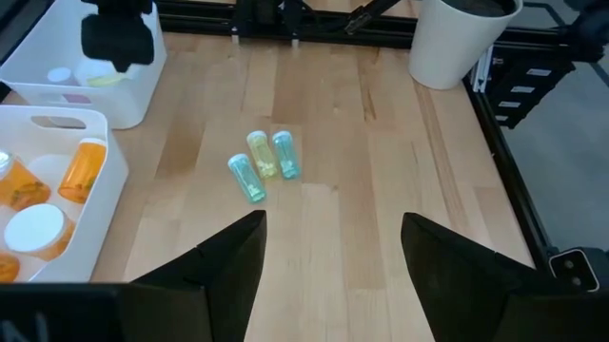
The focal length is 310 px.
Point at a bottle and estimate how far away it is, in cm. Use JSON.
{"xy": [282, 137], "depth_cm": 41.0}
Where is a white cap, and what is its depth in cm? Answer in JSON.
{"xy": [34, 228], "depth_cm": 27.4}
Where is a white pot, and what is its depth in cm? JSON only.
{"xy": [455, 34], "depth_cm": 43.6}
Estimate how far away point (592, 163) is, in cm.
161.5
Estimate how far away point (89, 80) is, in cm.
46.1
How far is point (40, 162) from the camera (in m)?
0.38
